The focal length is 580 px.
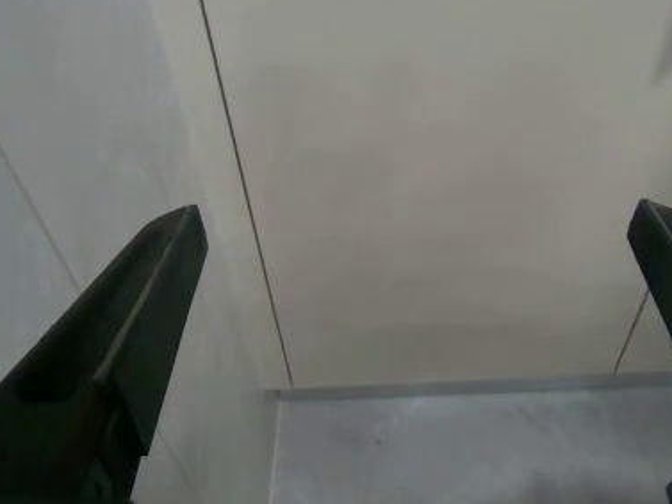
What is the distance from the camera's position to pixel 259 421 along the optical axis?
2.249ft

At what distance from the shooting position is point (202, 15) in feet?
1.283

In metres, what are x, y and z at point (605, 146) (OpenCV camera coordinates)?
(0.226, -0.088, 0.473)

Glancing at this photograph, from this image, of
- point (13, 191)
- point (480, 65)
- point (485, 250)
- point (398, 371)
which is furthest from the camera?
point (398, 371)

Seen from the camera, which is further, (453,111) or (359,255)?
(359,255)

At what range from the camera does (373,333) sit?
644mm

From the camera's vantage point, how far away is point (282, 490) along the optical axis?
724 mm

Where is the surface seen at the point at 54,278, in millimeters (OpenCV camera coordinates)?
(-123, 12, 265)

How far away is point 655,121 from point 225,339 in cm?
42.0

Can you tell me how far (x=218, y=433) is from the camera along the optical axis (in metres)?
0.522

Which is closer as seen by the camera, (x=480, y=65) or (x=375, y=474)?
(x=480, y=65)

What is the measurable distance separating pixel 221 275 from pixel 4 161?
1.061 feet

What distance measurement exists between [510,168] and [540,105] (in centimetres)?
6.1

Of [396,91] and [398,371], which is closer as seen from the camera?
[396,91]

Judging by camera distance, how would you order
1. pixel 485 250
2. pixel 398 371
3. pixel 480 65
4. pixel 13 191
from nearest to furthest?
1. pixel 13 191
2. pixel 480 65
3. pixel 485 250
4. pixel 398 371

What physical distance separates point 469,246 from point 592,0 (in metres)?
0.240

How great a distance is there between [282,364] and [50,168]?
1.494ft

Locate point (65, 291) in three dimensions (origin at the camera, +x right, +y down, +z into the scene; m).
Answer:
(-0.122, 0.018, 0.274)

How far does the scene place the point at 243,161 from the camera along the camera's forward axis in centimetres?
47.9

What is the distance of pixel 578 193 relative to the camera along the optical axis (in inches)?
19.94

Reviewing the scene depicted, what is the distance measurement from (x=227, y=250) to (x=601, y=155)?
1.121ft

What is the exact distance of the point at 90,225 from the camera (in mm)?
297

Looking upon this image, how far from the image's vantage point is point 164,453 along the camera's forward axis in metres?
0.398
